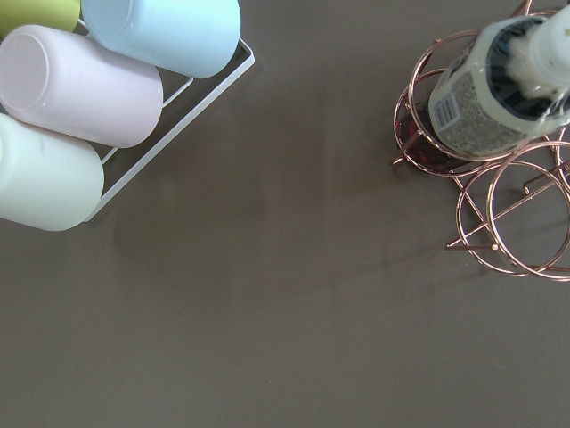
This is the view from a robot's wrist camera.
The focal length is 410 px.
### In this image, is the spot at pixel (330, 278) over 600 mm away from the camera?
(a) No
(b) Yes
(a) No

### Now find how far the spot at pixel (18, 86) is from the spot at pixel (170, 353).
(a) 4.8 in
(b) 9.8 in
(b) 9.8 in

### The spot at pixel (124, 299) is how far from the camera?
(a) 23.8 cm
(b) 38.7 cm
(b) 38.7 cm

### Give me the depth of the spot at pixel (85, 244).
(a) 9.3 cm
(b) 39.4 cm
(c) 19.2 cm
(b) 39.4 cm

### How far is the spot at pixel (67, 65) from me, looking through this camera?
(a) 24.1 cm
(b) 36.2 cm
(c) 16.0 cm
(a) 24.1 cm

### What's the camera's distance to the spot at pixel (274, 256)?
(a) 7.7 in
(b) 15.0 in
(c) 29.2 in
(b) 15.0 in

